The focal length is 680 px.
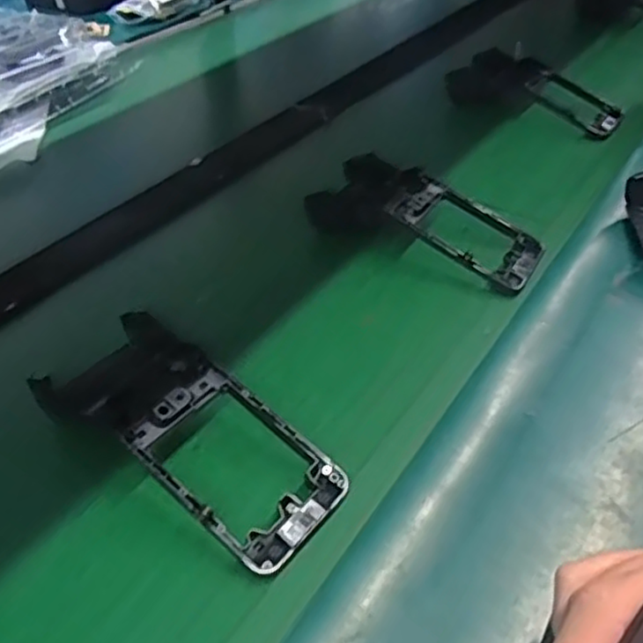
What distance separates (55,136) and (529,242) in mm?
479

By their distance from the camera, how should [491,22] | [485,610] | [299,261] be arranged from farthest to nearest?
[491,22]
[299,261]
[485,610]

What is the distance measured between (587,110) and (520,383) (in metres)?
0.428

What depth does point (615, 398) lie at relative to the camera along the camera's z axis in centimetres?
41.2

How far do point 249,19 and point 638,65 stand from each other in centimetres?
58.1

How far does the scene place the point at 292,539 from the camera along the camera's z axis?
0.342 metres

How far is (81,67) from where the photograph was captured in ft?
2.553

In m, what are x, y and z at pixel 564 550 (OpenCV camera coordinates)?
(0.119, 0.112, 0.335)

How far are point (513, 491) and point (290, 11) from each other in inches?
39.59

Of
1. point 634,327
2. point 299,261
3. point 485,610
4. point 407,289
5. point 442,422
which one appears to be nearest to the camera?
point 485,610

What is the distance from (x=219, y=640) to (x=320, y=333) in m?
0.230

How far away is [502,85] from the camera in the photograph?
0.739m

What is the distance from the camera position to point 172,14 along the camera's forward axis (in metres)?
0.993

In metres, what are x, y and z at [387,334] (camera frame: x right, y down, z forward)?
(0.046, 0.009, 0.478)

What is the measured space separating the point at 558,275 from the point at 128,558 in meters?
0.347

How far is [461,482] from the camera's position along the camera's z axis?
36.2cm

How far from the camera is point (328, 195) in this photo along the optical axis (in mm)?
534

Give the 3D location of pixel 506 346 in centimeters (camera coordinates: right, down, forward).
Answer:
(11.8, 1.6, 43.8)

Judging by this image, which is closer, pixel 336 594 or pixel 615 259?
pixel 336 594

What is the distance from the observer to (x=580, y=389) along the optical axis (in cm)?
41.5

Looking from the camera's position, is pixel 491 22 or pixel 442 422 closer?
pixel 442 422

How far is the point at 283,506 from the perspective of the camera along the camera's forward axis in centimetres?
35.2

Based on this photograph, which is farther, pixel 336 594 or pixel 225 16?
pixel 225 16
